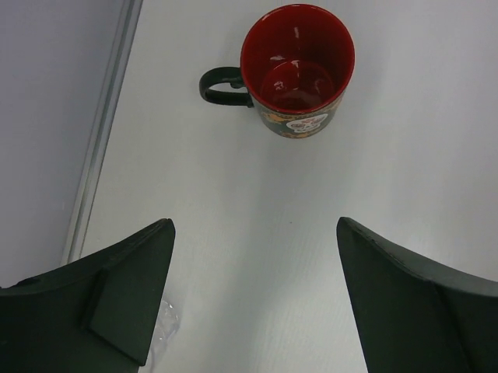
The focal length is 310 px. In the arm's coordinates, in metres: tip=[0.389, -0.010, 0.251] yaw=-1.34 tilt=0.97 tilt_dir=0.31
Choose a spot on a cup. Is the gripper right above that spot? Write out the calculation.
Cup: pixel (294, 71)
Spot straight below the gripper: (281, 220)
Error right in the image ≈ 0.020 m
Error up in the image ≈ 0.182 m
Image right, in the arm's axes = (cos(yaw), sin(yaw)) = (cos(-1.34), sin(-1.34)) = (0.229, -0.973)
Image up, in the arm's axes = (-sin(yaw), cos(yaw)) = (0.973, 0.229)
Move = error right * image right + error up * image up = 0.020 * (0.229, -0.973) + 0.182 * (0.973, 0.229) = (0.182, 0.022) m
New position = tip + move = (0.389, -0.010) + (0.182, 0.022) = (0.571, 0.012) m
Length of the move = sqrt(0.182^2 + 0.022^2) = 0.183 m
Lined up (within 0.02 m)? 0.183 >= 0.02, so no
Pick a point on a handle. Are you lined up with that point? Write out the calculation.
Handle: pixel (230, 75)
Spot straight below the gripper: (281, 220)
Error right in the image ≈ -0.040 m
Error up in the image ≈ 0.140 m
Image right, in the arm's axes = (cos(yaw), sin(yaw)) = (cos(-1.34), sin(-1.34)) = (0.229, -0.973)
Image up, in the arm's axes = (-sin(yaw), cos(yaw)) = (0.973, 0.229)
Move = error right * image right + error up * image up = -0.040 * (0.229, -0.973) + 0.140 * (0.973, 0.229) = (0.127, 0.071) m
New position = tip + move = (0.389, -0.010) + (0.127, 0.071) = (0.516, 0.061) m
Length of the move = sqrt(0.127^2 + 0.071^2) = 0.145 m
Lined up (within 0.02 m)? 0.145 >= 0.02, so no
